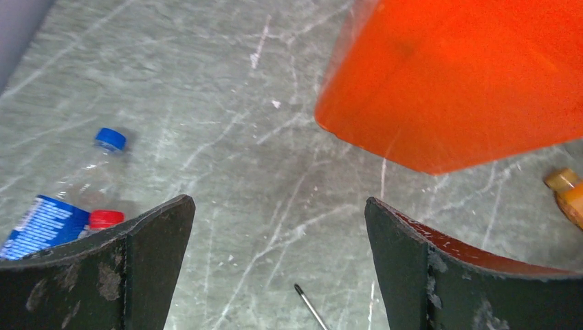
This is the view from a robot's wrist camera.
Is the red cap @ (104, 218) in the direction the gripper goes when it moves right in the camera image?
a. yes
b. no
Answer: b
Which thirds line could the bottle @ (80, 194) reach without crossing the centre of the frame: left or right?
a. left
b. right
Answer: a
